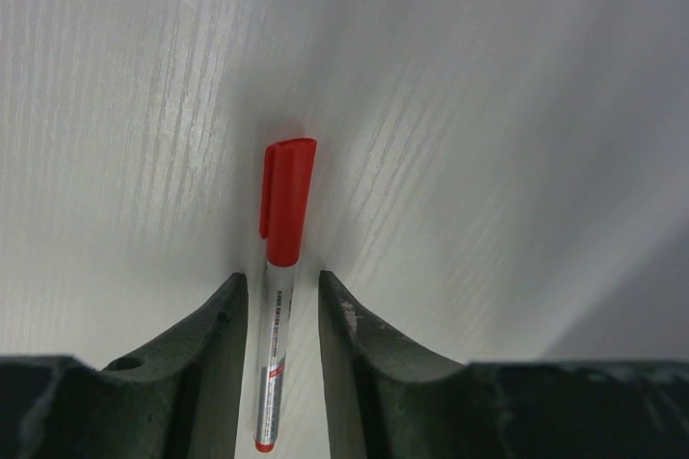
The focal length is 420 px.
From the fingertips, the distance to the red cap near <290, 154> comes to 5.0 cm.
